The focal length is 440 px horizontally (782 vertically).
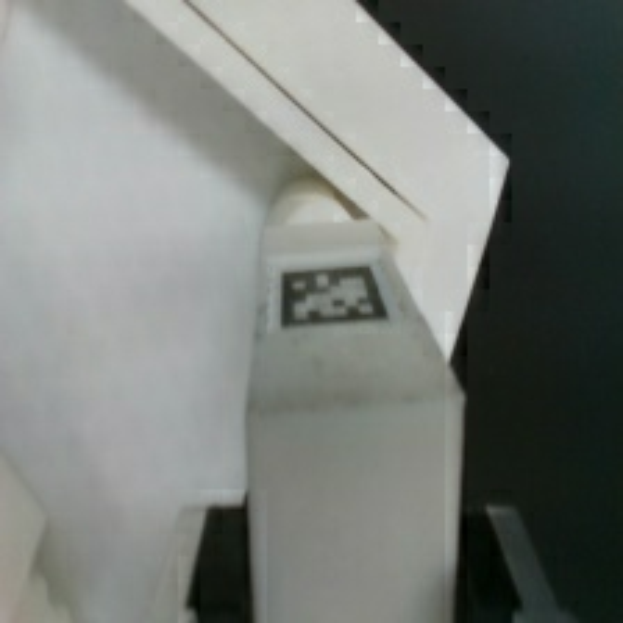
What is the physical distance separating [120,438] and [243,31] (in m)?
0.091

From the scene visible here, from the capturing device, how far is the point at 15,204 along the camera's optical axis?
0.446ft

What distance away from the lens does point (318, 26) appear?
0.393 ft

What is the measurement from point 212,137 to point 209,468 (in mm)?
68

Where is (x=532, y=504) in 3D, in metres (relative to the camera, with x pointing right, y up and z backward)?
(0.097, -0.050, -0.197)

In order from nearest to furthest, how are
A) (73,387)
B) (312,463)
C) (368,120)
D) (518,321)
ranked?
(312,463) → (368,120) → (73,387) → (518,321)

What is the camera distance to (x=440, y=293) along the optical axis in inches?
5.51

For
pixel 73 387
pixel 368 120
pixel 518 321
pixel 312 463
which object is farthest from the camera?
pixel 518 321

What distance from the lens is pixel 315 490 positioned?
0.210 ft

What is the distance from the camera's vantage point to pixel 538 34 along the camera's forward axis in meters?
0.161

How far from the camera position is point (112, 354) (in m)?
0.149

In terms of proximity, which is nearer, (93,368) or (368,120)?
(368,120)

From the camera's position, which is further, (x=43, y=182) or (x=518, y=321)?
(x=518, y=321)

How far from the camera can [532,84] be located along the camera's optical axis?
0.538 feet

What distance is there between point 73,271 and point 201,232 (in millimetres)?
41

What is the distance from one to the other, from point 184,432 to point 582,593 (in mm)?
190

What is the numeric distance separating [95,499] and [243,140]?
89 millimetres

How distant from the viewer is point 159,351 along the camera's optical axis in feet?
0.499

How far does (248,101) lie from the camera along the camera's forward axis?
0.391 ft

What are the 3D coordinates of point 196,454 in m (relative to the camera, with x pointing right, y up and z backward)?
(-0.044, -0.031, -0.161)

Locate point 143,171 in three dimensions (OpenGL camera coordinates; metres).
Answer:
(-0.055, 0.024, -0.141)

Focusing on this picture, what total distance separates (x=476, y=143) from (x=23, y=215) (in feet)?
0.461
